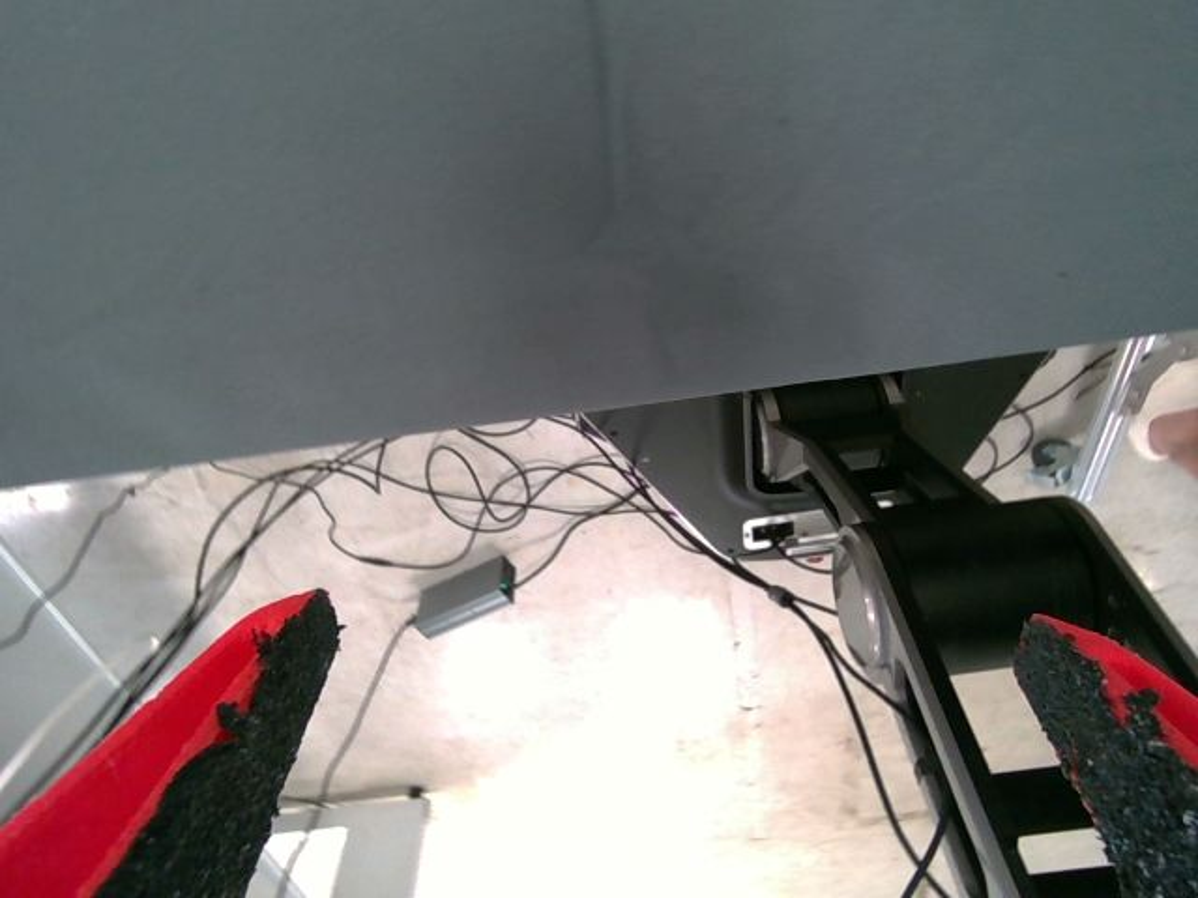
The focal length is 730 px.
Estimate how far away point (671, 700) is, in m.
1.640
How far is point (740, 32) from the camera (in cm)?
18.2
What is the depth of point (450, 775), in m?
1.795
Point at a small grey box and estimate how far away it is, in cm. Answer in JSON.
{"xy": [465, 599], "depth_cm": 136.8}
